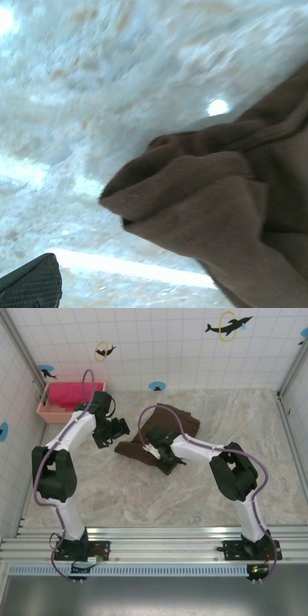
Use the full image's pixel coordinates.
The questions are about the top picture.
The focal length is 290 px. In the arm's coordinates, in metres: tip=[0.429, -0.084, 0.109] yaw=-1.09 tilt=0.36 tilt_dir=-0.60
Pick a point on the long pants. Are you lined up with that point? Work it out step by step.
Long pants: at (294, 173)
Going straight down, the gripper lands at: (161, 194)
Offset right in the picture ~ 0.097 m
Offset up in the picture ~ -0.006 m (as if seen from straight overhead; perspective puts the point's pixel above the landing spot)
Picture right, in the arm's axes = (cos(yaw), sin(yaw)) = (cos(-1.09), sin(-1.09)) = (0.462, -0.887)
Picture up, in the arm's axes = (-sin(yaw), cos(yaw)) = (0.887, 0.462)
Move = offset right * picture right + offset up * picture up = 0.097 * (0.462, -0.887) + (-0.006) * (0.887, 0.462) = (0.039, -0.089) m
Target = tip + move = (0.429, -0.084) + (0.039, -0.089) = (0.468, -0.173) m
Distance to move = sqrt(0.039**2 + (-0.089)**2) = 0.097 m
Lined up (within 0.02 m)? 0.097 >= 0.02, so no
